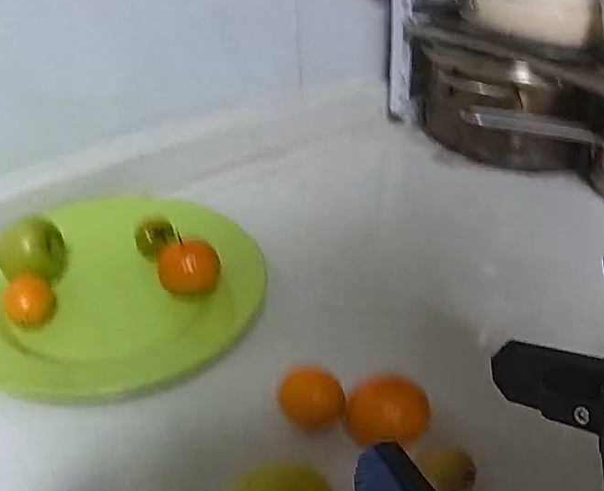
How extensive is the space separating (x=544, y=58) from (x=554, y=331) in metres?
0.28

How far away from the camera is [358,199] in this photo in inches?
20.17

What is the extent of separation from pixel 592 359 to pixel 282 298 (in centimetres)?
26.7

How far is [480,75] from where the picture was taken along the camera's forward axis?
53.8 cm

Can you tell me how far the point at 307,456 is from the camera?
276mm

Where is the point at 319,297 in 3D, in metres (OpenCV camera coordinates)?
(0.013, 0.035, 0.389)

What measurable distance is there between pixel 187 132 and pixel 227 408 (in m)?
0.30

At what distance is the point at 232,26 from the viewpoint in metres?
0.51

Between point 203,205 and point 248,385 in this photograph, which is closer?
point 248,385

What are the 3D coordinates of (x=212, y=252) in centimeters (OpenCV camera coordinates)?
(-5.9, 0.5, 37.0)

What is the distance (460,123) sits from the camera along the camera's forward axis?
1.911ft

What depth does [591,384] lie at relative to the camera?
12.8 cm

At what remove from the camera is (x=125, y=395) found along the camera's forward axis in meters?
0.30

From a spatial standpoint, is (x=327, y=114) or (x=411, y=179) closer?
(x=411, y=179)

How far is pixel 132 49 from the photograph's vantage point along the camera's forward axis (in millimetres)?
452

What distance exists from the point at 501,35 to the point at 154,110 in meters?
0.36

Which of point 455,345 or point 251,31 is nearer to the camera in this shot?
point 455,345

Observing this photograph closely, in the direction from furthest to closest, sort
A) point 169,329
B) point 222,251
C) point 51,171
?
point 51,171, point 222,251, point 169,329

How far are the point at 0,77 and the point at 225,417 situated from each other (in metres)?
0.31

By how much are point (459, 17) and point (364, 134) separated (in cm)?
18.2

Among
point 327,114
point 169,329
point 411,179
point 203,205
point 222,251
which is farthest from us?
point 327,114

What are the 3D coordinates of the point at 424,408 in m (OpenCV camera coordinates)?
(0.065, 0.079, 0.272)

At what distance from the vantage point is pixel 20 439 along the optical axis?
10.43 inches
